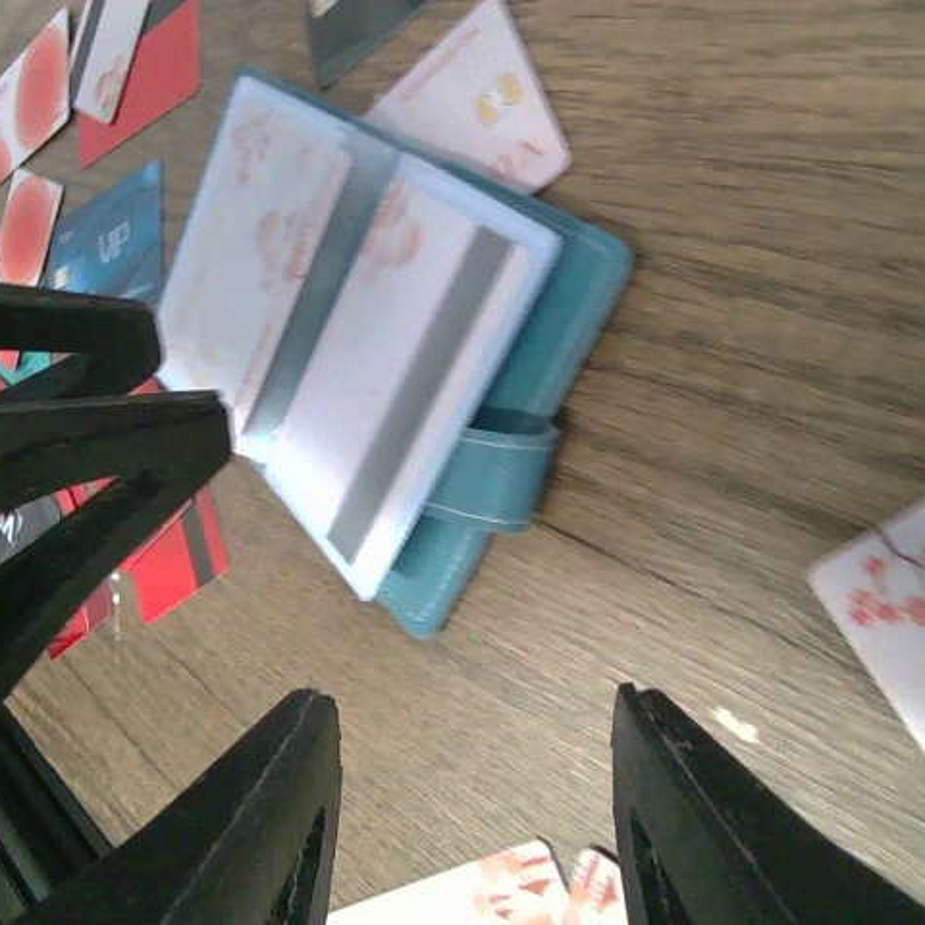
Do I correct left or right to get aligned with the blue card at [108, 241]? Use a full sentence. The blue card at [108, 241] is positioned to the gripper's left.
By how much should the gripper move forward to bring its tips level with the teal card holder at [494, 476], in inches? Use a full sentence. The forward offset of the teal card holder at [494, 476] from the gripper's fingertips along the approach axis is 2.9 in.
Fingertips: closer than 9 in to the white card at [473, 101]? Reply YES or NO. YES
